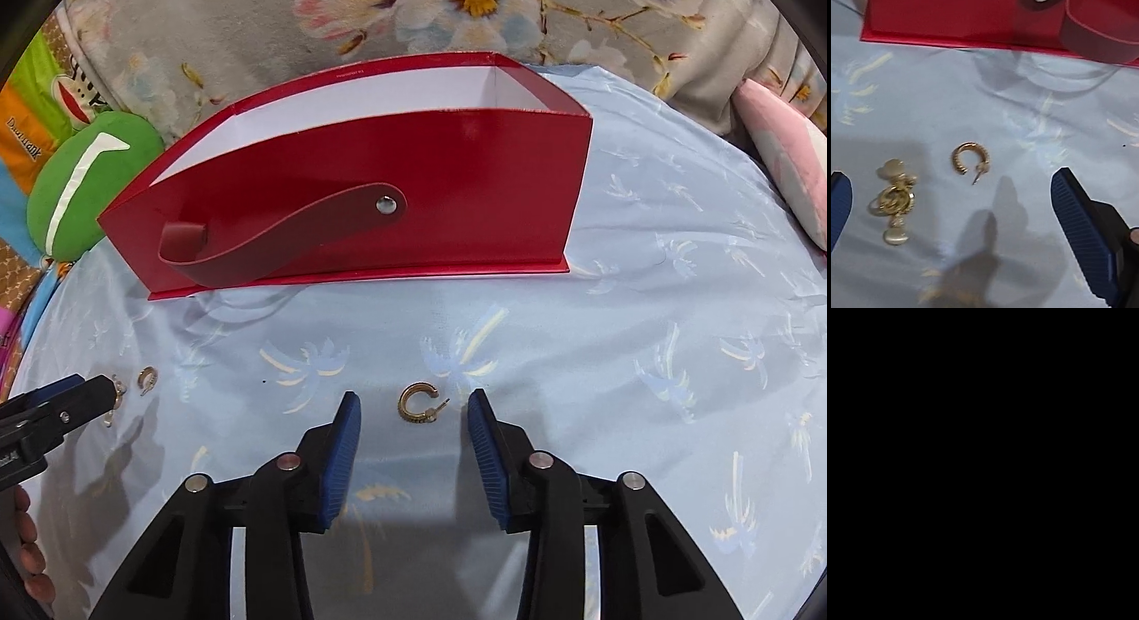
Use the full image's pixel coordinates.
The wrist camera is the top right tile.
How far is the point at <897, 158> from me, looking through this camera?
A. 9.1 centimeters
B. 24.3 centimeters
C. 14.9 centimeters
C
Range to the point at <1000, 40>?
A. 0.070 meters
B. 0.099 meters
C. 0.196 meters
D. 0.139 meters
C
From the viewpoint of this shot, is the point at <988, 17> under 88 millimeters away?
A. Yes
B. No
B
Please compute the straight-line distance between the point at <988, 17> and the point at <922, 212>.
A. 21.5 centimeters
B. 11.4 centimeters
B
